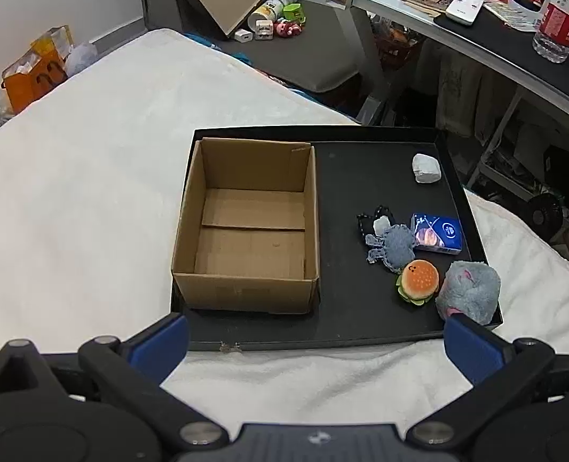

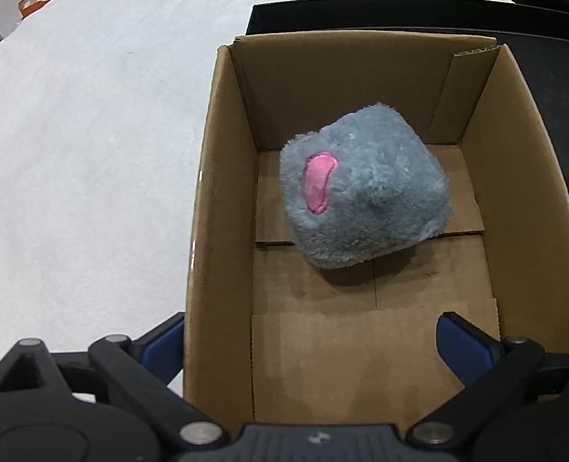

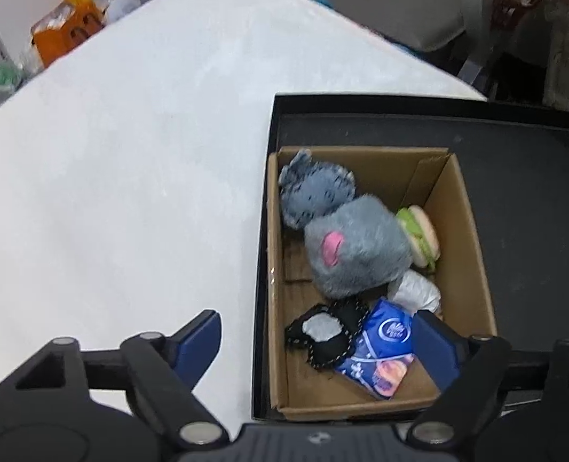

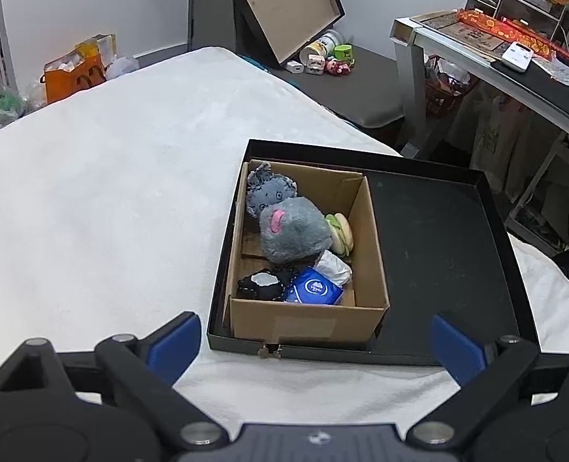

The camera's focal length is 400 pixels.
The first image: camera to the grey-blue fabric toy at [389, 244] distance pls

around 521 millimetres

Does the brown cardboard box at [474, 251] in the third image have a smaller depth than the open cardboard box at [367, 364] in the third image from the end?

no

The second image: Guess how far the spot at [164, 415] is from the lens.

around 66 millimetres

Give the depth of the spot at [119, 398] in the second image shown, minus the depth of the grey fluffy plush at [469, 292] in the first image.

-362 millimetres

